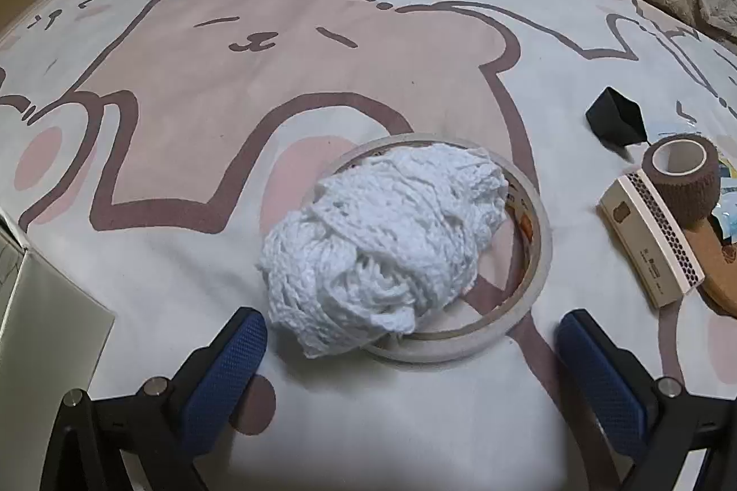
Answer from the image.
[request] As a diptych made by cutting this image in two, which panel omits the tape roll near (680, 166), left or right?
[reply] left
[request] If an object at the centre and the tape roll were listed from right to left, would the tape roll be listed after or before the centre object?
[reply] before
